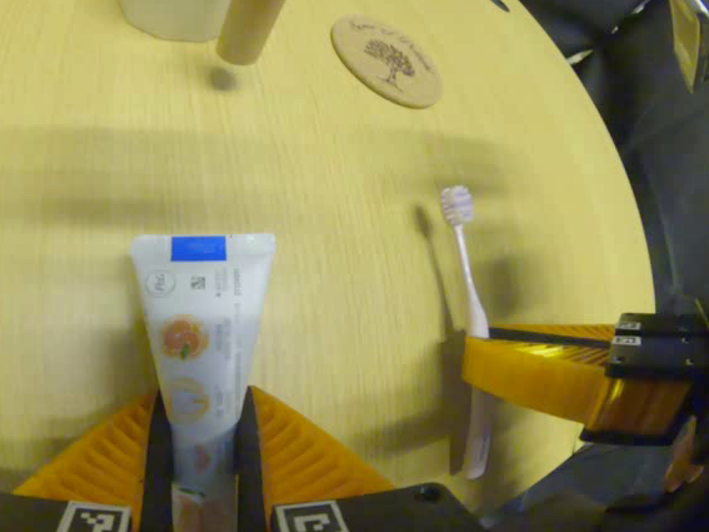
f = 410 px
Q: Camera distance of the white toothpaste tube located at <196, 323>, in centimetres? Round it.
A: about 11 centimetres
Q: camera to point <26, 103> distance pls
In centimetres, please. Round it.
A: about 12 centimetres
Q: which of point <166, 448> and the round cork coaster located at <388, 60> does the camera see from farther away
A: the round cork coaster located at <388, 60>
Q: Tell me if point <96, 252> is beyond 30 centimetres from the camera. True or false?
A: false
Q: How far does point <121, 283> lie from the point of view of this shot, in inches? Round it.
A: about 5 inches
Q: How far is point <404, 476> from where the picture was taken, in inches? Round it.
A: about 8 inches
